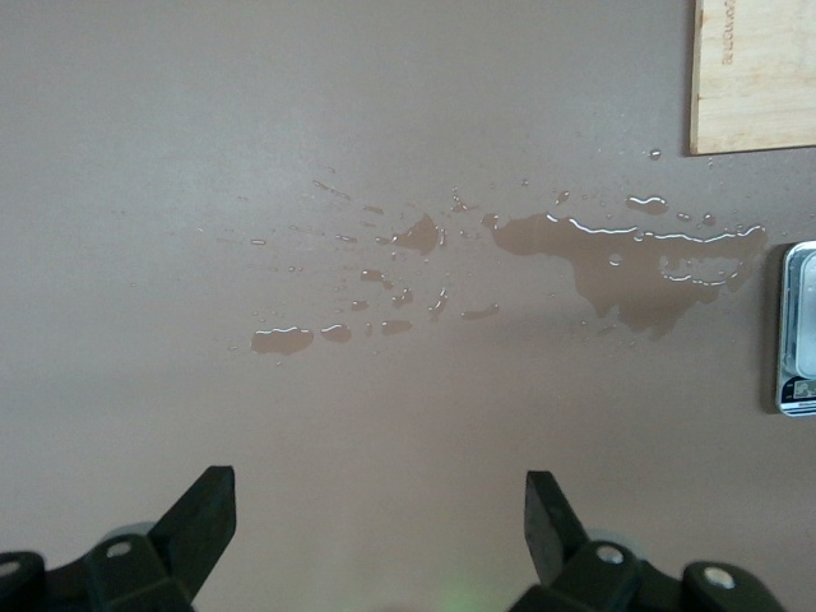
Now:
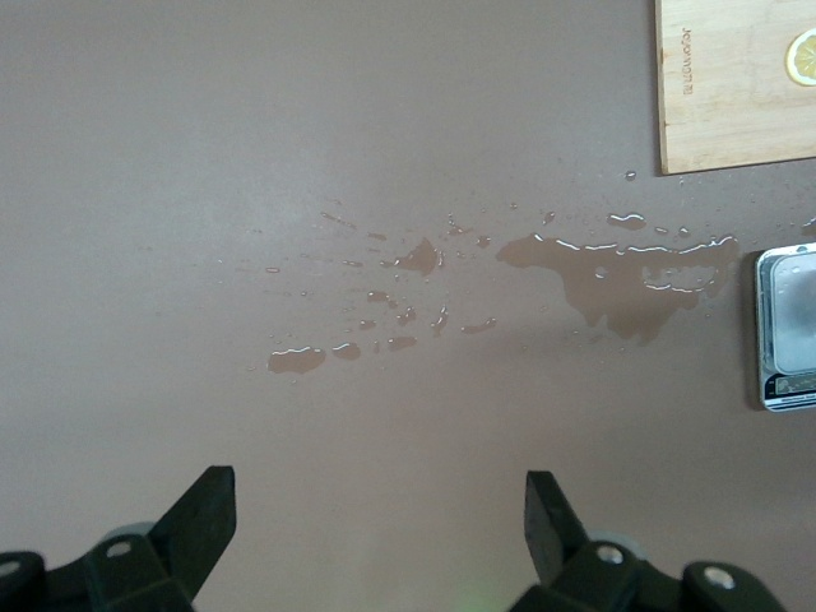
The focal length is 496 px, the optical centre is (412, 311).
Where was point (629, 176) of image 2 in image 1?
[653, 155]
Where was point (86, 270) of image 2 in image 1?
[53, 234]
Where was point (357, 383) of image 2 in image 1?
[347, 367]
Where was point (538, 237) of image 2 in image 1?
[550, 218]
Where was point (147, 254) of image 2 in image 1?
[120, 219]
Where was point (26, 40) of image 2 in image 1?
out of view
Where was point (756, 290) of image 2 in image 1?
[783, 286]
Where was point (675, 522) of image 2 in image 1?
[675, 525]
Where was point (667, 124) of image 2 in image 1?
[700, 97]
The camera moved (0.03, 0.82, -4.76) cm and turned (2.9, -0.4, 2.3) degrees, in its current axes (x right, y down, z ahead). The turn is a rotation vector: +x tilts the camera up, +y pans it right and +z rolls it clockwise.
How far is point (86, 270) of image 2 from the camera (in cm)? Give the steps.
In image 1: (53, 234)
Lens distortion: small
Without the rotation = (53, 234) rotated by (-2.9, 0.4, -2.3) degrees = (58, 274)
Shift in x = 58 - 86 = -28 px
Pixels from centre = 58 - 412 = -354 px
Depth = (focal length * move right - pixels from centre * move ahead) / shift = (496 * 0.03 - (-354) * (-4.76)) / (-28) = (14.88 - 1685.04) / (-28) = -1670.16 / (-28) = 59.6 cm
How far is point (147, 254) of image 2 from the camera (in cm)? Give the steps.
In image 1: (120, 219)
Lens distortion: small
Without the rotation = (120, 219) rotated by (-2.9, 0.4, -2.3) degrees = (124, 257)
Shift in x = 124 - 147 = -23 px
Pixels from centre = 124 - 412 = -288 px
Depth = (focal length * move right - pixels from centre * move ahead) / shift = (496 * 0.03 - (-288) * (-4.76)) / (-23) = (14.88 - 1370.88) / (-23) = -1356 / (-23) = 59.0 cm
